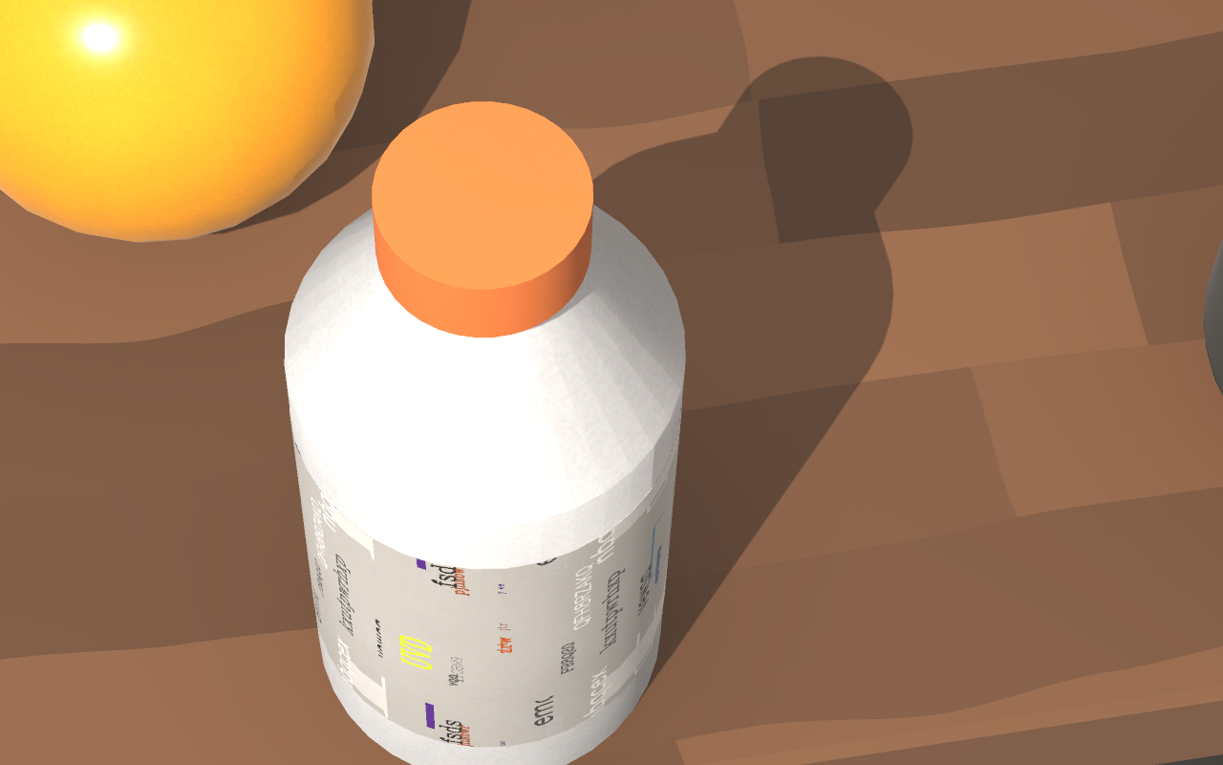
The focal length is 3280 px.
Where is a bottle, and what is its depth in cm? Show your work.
Pixel: (486, 447)
Opposite edges: (292, 433), (678, 433)
Size in the image = 678 − 292 = 386 px
True size ≈ 5.6 cm
Distance from the camera = focal length × true size / size in the image = 3280 × 5.6 / 386 = 47.6 cm
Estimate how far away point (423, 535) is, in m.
0.47
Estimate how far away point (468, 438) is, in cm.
45.9
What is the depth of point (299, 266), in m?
0.60
